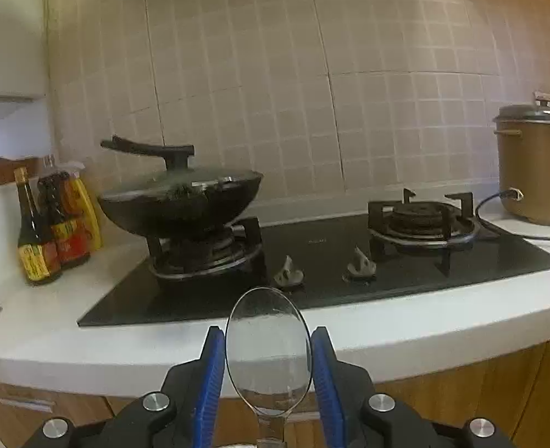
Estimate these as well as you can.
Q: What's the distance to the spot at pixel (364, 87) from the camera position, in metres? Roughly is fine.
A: 0.80 m
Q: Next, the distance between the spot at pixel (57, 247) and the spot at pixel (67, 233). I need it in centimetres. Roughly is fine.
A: 5 cm
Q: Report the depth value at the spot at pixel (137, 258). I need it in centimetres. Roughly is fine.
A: 73 cm
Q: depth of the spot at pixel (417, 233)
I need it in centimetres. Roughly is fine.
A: 55 cm
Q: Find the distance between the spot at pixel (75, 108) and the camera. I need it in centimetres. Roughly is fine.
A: 84 cm
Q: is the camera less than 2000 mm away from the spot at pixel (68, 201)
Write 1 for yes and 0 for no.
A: 1
